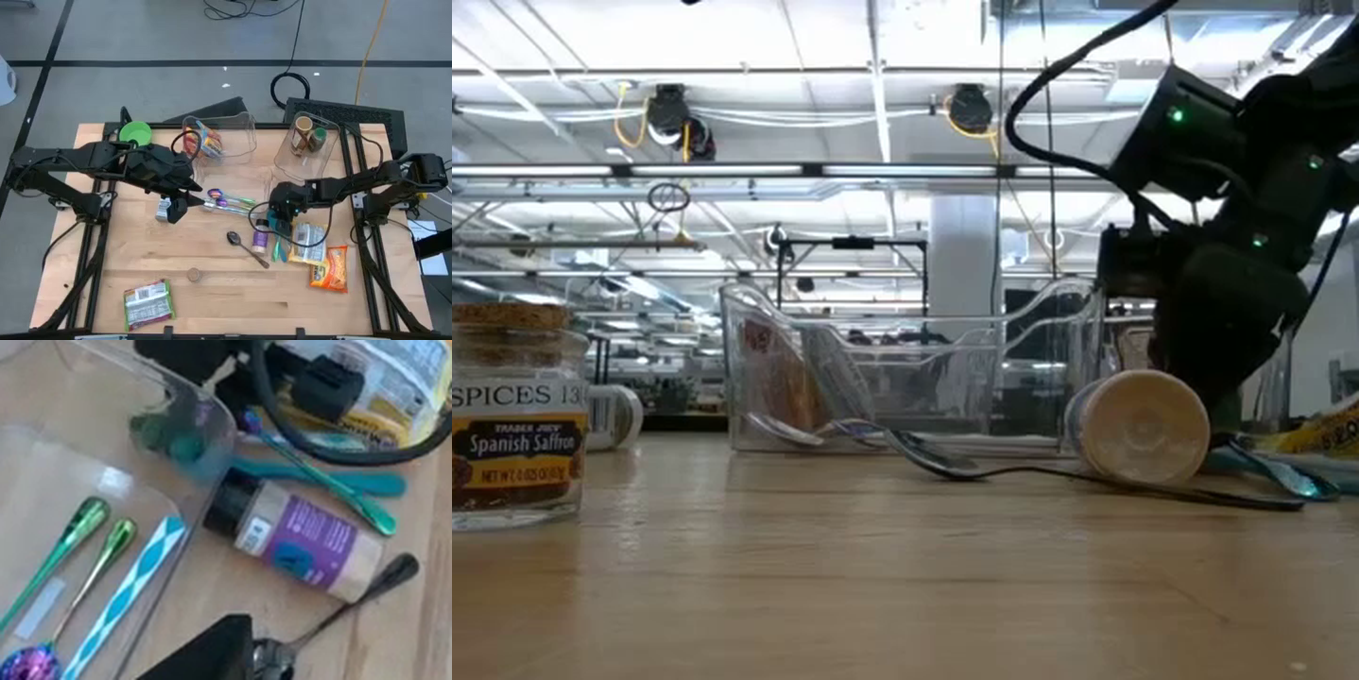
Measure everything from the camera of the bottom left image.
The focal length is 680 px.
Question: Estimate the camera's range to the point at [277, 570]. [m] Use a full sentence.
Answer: The depth of the point at [277, 570] is 0.447 m.

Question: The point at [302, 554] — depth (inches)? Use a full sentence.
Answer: The distance between the lens and the point at [302, 554] is 16.3 in.

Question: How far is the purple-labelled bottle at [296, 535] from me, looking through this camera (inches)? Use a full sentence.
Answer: Looking through the camera, the purple-labelled bottle at [296, 535] is about 16.3 in away.

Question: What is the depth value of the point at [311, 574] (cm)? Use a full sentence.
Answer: From the viewpoint of this photo, the point at [311, 574] is 42.0 cm away.

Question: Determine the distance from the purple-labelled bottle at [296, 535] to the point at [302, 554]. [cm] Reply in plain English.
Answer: Straight-line distance, the purple-labelled bottle at [296, 535] to the point at [302, 554]: 1.2 cm.

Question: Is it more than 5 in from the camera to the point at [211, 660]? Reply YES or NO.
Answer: NO

